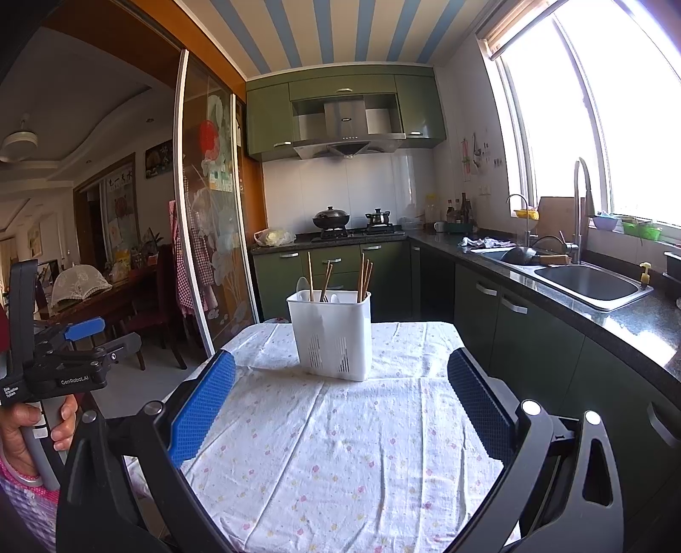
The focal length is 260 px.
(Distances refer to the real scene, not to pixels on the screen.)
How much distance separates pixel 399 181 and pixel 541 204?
1572 mm

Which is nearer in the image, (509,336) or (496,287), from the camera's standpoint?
(509,336)

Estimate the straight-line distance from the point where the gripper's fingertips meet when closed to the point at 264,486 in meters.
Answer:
0.267

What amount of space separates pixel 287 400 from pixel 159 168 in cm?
323.3

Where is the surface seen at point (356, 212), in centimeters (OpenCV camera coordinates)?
(17.8, -67.2, 251.0)

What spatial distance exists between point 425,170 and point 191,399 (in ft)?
9.080

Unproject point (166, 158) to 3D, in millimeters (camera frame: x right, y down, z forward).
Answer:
(-2016, -1437, 2350)

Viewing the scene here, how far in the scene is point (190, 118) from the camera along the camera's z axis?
1.130 metres

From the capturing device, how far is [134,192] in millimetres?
2481

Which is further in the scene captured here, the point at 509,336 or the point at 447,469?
the point at 509,336

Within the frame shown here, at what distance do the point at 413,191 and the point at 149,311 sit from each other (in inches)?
105.17

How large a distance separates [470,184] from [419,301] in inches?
41.20

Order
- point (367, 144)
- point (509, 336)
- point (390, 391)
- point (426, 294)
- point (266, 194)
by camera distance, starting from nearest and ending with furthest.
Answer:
point (390, 391) < point (509, 336) < point (426, 294) < point (367, 144) < point (266, 194)

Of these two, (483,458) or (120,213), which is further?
(120,213)

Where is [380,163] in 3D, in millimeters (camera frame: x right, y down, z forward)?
(415, -1167, 2391)

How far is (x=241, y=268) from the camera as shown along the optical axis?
1.931 metres

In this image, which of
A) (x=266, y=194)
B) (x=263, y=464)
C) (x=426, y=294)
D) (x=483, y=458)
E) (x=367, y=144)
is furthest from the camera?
(x=266, y=194)

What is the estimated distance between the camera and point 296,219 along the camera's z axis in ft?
8.312

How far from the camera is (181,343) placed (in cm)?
218.5

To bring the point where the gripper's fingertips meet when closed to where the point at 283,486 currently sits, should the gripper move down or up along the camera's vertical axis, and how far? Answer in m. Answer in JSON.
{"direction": "down", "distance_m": 0.219}

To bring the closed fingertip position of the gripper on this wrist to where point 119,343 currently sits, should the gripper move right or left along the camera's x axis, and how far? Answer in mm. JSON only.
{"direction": "left", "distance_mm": 202}

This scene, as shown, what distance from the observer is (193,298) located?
1.218 meters

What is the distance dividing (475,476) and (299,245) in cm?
196.1

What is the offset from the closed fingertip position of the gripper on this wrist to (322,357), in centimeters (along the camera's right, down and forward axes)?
(-3.0, 10.4, 34.4)

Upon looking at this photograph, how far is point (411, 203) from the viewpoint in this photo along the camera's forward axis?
2485mm

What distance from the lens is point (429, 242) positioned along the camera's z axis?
1584mm

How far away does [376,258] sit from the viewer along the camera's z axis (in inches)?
81.20
